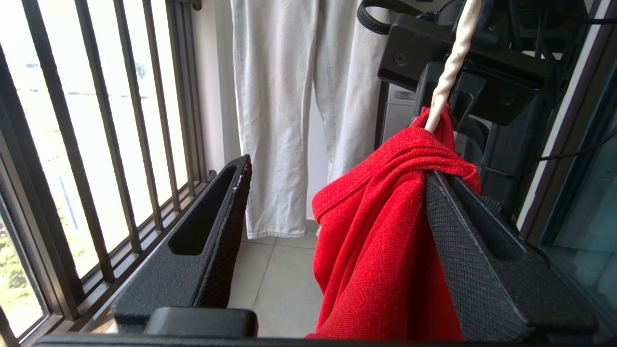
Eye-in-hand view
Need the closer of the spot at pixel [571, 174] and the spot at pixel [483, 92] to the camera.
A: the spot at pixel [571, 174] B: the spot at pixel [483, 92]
B
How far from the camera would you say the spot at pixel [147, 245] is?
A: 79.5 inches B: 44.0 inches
B
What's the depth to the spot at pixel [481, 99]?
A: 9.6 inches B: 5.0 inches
A
